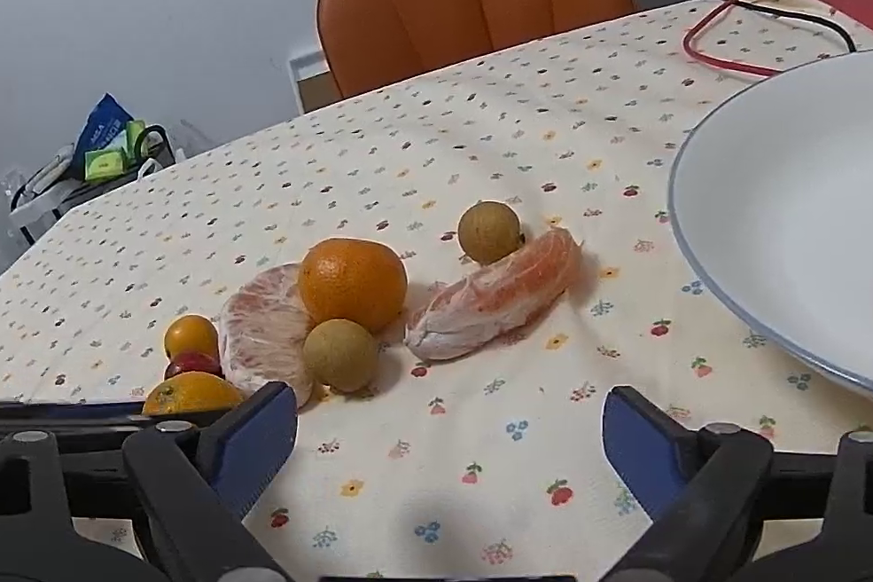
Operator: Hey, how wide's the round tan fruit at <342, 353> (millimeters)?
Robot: 28
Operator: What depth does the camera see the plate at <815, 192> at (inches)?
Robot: 9.0
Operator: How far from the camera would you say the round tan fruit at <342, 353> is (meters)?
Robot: 0.228
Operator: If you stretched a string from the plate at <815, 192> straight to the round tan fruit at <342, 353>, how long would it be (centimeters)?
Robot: 18.8
